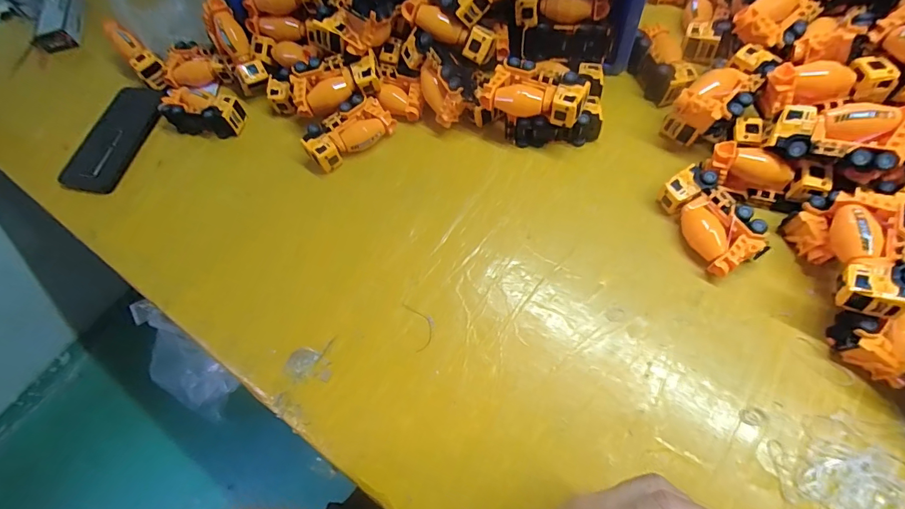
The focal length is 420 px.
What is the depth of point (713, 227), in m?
0.392
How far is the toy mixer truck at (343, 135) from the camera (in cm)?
50.7
